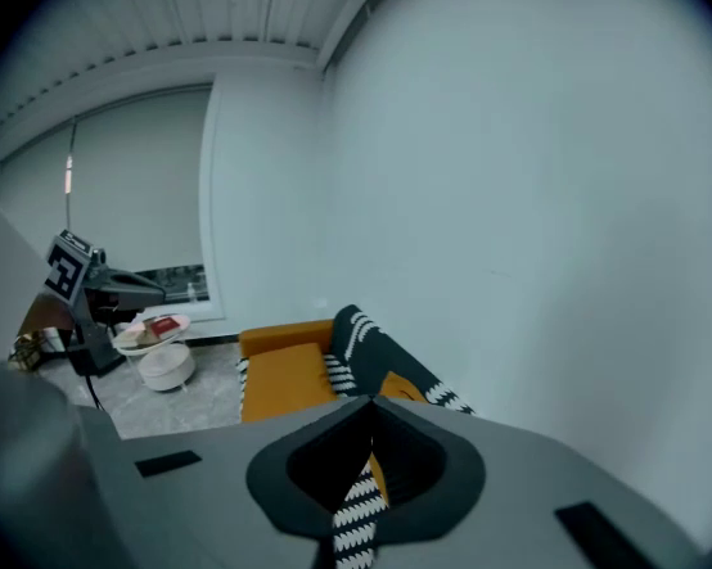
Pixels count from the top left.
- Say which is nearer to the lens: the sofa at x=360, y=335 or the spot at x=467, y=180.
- the spot at x=467, y=180
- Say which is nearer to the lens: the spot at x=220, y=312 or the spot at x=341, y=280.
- the spot at x=341, y=280
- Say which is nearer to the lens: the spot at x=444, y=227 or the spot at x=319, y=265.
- the spot at x=444, y=227
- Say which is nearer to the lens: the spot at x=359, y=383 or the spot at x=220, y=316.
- the spot at x=359, y=383
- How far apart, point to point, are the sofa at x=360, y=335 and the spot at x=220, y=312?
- 147.0 cm
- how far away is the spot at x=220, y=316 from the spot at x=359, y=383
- 151.9 cm
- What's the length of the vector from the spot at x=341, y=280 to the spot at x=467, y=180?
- 94.8 cm
